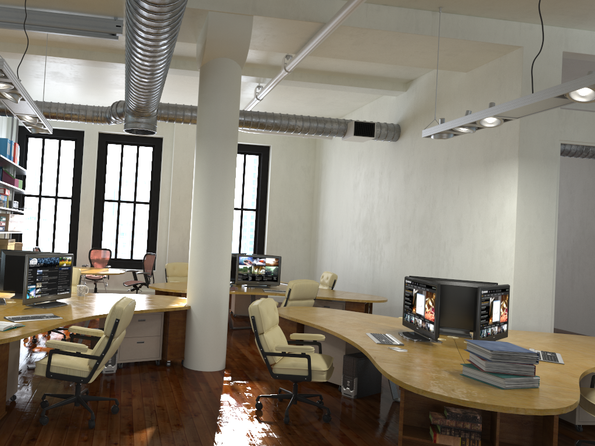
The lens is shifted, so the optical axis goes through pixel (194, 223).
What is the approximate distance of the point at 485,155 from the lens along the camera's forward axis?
690 cm

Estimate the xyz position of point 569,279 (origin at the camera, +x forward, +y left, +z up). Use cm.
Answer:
(1093, -796, -119)

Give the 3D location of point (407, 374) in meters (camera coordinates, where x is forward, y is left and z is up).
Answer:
(3.47, -1.44, -1.02)

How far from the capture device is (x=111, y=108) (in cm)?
868

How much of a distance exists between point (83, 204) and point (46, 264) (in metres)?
7.04

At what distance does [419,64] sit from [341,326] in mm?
4092

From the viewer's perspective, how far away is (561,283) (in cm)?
1113

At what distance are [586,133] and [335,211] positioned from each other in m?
5.60

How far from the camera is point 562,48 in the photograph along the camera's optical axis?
642cm

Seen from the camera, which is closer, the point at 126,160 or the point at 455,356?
the point at 455,356

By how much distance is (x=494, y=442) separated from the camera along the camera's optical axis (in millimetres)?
3196

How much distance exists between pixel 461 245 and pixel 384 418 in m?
3.56

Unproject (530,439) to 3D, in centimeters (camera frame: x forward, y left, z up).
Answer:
(327, -213, -137)

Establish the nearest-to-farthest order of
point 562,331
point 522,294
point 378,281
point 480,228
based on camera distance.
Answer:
point 522,294 → point 480,228 → point 378,281 → point 562,331

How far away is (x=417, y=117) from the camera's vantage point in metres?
8.60

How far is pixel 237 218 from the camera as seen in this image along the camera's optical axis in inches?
837

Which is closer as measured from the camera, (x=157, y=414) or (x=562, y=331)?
(x=157, y=414)

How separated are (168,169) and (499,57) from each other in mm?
7581

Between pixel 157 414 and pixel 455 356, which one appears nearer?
pixel 455 356

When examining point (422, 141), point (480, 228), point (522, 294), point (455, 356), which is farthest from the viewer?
point (422, 141)

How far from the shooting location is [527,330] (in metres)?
6.30

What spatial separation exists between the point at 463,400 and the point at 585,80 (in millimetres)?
2703

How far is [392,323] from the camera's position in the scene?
5712 millimetres
